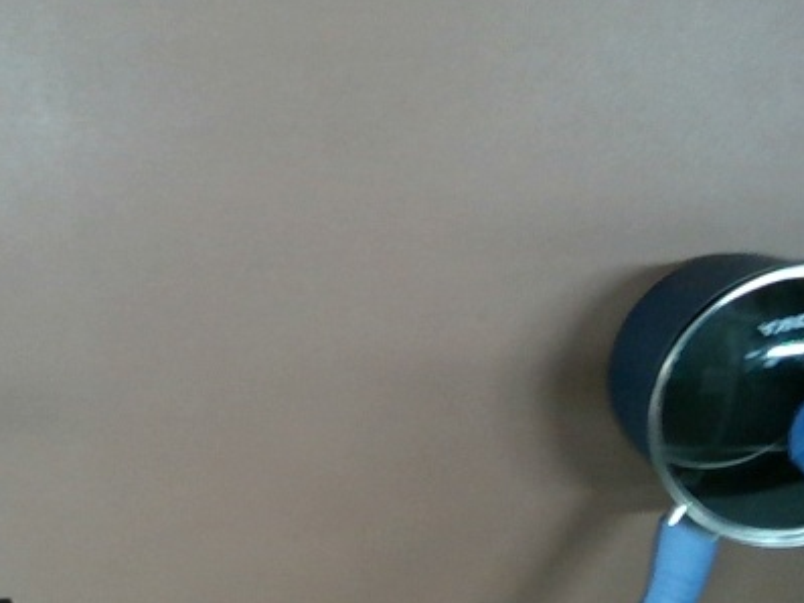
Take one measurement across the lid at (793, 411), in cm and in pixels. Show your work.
Real size ≈ 16.8 cm
Endpoints: (793, 266), (793, 543)
Size in pixels = 543 - 266 = 277 px
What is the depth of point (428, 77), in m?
0.49
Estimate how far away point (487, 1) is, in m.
0.48
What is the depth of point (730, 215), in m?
0.51
